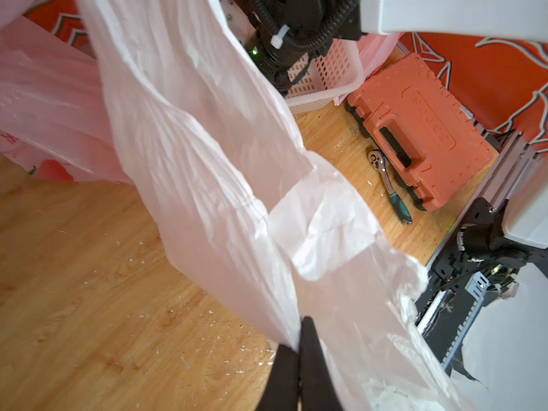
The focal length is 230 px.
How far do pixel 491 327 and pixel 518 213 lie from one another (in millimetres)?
257

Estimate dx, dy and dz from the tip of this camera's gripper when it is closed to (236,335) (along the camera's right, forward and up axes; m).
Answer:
(-0.068, 0.283, -0.144)

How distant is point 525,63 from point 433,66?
0.18 meters

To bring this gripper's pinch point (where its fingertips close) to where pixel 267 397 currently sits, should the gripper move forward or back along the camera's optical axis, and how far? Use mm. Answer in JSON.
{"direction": "back", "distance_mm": 34}

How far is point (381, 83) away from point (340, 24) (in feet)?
0.93

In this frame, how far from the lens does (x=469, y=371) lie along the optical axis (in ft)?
1.28

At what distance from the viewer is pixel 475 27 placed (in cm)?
15.3

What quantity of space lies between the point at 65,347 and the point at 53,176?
0.23m

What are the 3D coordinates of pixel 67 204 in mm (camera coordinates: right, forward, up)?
(-316, 397, 1)

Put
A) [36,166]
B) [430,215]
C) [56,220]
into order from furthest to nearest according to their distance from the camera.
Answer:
[430,215] → [56,220] → [36,166]

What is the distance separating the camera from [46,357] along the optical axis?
0.36 m

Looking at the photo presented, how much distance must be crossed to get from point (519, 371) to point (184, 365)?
603mm

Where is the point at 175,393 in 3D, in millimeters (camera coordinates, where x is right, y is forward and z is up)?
(-140, 361, -256)

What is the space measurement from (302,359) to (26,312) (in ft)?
1.53

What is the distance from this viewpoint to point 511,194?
0.46 meters

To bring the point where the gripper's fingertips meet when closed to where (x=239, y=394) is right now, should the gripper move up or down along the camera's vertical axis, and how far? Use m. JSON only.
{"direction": "down", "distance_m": 0.220}

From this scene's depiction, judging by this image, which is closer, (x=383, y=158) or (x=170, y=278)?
(x=170, y=278)

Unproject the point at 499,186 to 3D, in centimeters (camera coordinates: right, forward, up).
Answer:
(51.1, 46.6, 3.9)

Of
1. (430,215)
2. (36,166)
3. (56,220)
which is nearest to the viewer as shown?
(36,166)

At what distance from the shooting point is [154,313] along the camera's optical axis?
37.8cm

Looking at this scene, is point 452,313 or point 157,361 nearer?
point 157,361

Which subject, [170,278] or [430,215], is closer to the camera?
[170,278]

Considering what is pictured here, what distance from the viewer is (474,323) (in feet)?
1.33

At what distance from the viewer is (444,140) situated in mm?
410

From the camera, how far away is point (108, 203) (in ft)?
1.32

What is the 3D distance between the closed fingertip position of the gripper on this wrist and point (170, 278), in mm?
343

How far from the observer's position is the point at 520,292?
422 millimetres
